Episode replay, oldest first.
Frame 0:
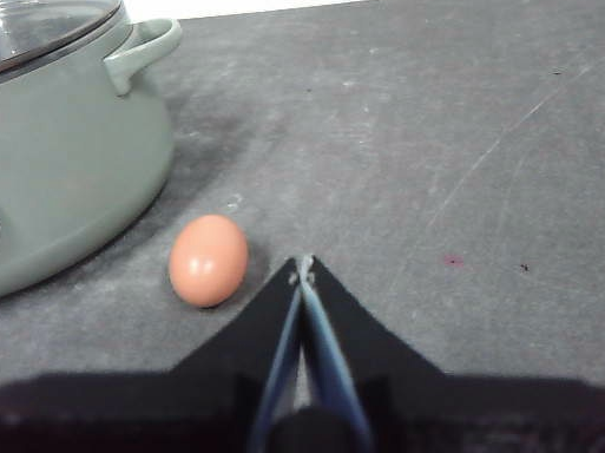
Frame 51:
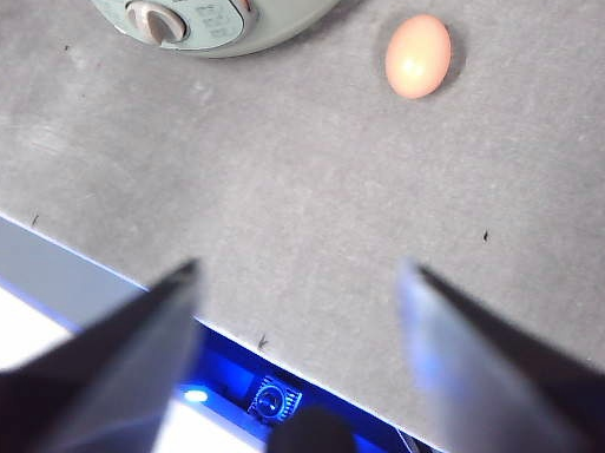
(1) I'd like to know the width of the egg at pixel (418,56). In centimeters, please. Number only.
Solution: 4.4
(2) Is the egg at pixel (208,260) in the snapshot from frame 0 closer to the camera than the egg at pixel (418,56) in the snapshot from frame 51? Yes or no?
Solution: yes
